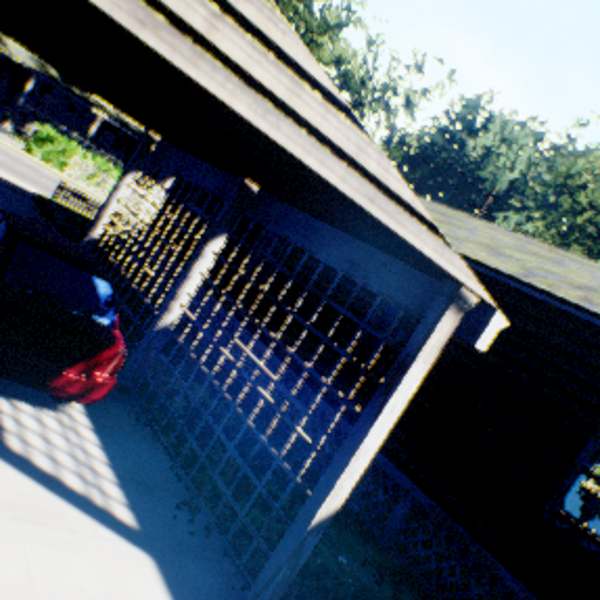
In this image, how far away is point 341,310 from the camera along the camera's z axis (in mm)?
7323

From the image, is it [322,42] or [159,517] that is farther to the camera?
[322,42]

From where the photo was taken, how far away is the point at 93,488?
6.92m

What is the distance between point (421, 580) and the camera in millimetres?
9661

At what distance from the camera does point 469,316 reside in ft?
20.8

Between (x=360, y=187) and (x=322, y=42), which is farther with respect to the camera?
(x=322, y=42)

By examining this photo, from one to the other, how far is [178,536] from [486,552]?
4410 mm

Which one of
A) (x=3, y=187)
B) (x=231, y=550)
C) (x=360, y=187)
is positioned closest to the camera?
(x=360, y=187)

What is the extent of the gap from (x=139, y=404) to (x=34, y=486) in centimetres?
344

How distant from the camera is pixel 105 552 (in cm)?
595

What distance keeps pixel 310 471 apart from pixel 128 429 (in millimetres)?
4112

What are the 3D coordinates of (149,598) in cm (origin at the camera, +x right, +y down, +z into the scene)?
(-127, 256, 566)

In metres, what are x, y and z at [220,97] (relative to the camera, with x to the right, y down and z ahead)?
(-0.48, -1.25, 4.23)

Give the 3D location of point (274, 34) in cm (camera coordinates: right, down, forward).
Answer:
(-15, -165, 426)

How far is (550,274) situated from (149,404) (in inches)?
259

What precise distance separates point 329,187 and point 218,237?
5.26 metres

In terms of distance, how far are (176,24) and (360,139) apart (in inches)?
58.7

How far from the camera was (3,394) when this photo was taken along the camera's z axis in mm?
7819

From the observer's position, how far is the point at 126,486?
24.2 feet

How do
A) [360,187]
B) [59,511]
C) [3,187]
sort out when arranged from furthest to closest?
1. [3,187]
2. [59,511]
3. [360,187]

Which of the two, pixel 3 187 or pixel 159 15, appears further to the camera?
pixel 3 187

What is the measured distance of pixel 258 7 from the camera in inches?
164

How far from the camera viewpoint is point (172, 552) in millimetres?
6587
